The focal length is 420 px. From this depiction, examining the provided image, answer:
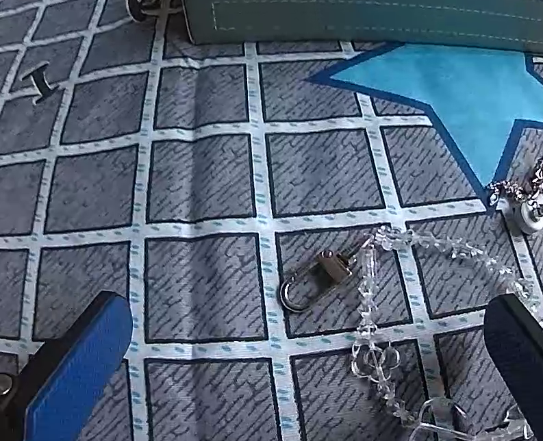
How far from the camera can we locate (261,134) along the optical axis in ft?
0.513

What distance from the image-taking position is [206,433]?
0.354 feet

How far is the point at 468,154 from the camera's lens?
0.491 feet

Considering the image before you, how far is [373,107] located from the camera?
162 millimetres

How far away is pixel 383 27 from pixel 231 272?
5.04 inches

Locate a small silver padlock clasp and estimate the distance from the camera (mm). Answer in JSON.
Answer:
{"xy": [316, 281], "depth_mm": 129}

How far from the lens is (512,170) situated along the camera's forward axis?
0.477 feet

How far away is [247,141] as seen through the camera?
0.155 metres

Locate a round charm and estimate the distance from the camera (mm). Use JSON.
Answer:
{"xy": [528, 199], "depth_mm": 138}

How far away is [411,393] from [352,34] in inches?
5.97

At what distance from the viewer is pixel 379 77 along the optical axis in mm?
170

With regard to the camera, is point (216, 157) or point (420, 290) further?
point (216, 157)

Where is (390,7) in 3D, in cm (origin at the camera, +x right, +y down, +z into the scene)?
(5.1, -9.3, 16.3)

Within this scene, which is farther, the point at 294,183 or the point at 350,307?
the point at 294,183

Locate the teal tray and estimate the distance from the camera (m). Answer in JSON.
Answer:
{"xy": [425, 21], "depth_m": 0.168}

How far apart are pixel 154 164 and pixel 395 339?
0.102 meters

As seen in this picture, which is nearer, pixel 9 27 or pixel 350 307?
pixel 350 307

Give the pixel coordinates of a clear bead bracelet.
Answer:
(370, 357)

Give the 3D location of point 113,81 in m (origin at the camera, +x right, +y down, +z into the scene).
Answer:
(-0.072, -0.061, 0.173)

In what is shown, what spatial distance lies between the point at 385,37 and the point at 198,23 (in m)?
0.087

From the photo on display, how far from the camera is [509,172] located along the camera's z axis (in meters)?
0.145
